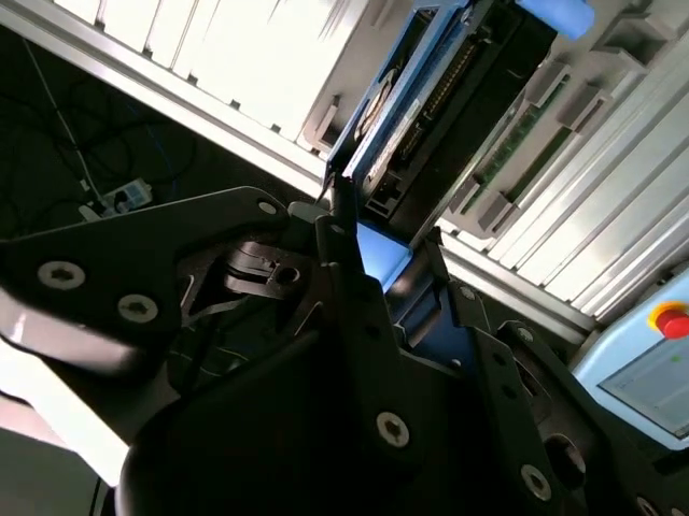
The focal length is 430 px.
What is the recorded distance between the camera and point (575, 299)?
0.46 meters

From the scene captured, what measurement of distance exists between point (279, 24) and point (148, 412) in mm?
341

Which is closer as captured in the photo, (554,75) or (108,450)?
(108,450)

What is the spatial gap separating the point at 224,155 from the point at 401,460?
126.5 cm

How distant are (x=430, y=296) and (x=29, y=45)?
1402mm

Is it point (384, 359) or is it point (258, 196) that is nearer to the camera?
point (384, 359)

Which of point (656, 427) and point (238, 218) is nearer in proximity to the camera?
point (238, 218)

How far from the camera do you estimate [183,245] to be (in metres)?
0.08

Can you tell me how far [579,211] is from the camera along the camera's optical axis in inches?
16.06

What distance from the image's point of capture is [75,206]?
4.274ft

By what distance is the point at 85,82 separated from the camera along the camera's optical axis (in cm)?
113.8

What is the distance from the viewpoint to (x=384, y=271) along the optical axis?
0.14 metres

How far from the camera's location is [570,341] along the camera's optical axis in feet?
1.60

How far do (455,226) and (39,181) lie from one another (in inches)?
52.83

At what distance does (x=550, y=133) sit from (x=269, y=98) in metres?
0.24

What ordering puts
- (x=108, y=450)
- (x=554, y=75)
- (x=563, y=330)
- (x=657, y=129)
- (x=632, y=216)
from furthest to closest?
(x=563, y=330) → (x=632, y=216) → (x=657, y=129) → (x=554, y=75) → (x=108, y=450)

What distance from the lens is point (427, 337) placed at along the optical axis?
0.392 ft

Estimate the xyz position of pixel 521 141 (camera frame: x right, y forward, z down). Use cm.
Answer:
(14.5, 34.4, -9.3)

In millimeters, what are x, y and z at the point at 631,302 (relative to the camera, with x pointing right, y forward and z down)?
(312, 456, 51)

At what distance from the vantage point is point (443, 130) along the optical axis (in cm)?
13.4

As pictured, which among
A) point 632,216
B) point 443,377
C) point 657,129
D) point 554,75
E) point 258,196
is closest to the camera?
point 443,377

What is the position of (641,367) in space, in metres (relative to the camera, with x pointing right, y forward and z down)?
(0.328, 0.463, 0.122)

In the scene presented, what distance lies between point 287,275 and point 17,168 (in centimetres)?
150.3
